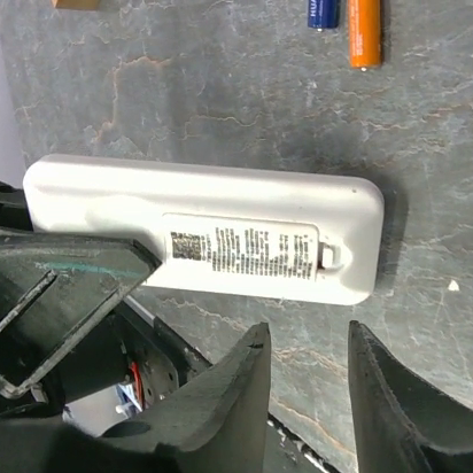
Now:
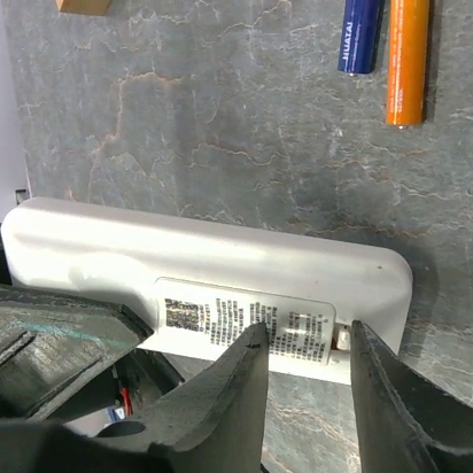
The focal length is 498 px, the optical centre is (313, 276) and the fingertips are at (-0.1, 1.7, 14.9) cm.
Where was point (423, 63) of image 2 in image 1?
[378, 11]
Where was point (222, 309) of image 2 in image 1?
[220, 237]
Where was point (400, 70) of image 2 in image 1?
[358, 19]
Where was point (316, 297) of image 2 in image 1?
[301, 220]
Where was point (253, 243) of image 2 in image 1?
[244, 178]
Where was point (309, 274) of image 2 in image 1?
[294, 201]
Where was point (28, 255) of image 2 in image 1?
[48, 202]
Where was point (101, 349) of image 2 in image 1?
[117, 281]
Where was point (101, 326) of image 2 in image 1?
[116, 259]
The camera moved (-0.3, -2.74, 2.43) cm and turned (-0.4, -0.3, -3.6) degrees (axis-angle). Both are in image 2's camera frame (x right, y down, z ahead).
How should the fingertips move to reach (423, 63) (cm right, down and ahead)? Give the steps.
Match in image 1: (378, 11)
Lens distortion: small
With the camera's turn undone = (378, 11) rotated by (0.4, 0.3, 3.6) degrees = (398, 11)
Parallax in y = 11 - 63 = -52 px
Pixels from centre = 11 - 276 = -265 px
Depth = (focal length * move down - pixels from centre * move ahead) / parallax = (498 * (-2.74) - (-265) * 2.43) / (-52) = (-1364.52 - (-643.95)) / (-52) = -720.57 / (-52) = 13.9 cm
Right of the camera = (x - centre x) * depth / focal length = (423 - 313) * 13.9 / 498 = 3.1 cm
Down from the camera = (y - centre y) * depth / focal length = (63 - 276) * 13.9 / 498 = -5.9 cm
Offset = (right, down, depth) - fingertips = (3.1, -5.9, 13.9) - (-0.1, 1.7, 14.9) = (3.2, -7.6, -1.0) cm
Between the fingers? no
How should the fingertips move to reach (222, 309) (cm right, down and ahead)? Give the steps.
Match in image 1: (220, 237)
Lens distortion: small
With the camera's turn undone = (220, 237) rotated by (0.4, 0.3, 3.6) degrees = (225, 228)
Parallax in y = 228 - 309 = -81 px
Pixels from centre = 228 - 276 = -48 px
Depth = (focal length * move down - pixels from centre * move ahead) / parallax = (498 * (-2.74) - (-48) * 2.43) / (-81) = (-1364.52 - (-116.64)) / (-81) = -1247.88 / (-81) = 15.4 cm
Right of the camera = (x - centre x) * depth / focal length = (222 - 313) * 15.4 / 498 = -2.8 cm
Down from the camera = (y - centre y) * depth / focal length = (309 - 276) * 15.4 / 498 = 1.0 cm
Offset = (right, down, depth) - fingertips = (-2.8, 1.0, 15.4) - (-0.1, 1.7, 14.9) = (-2.7, -0.7, 0.5) cm
Between the fingers? maybe
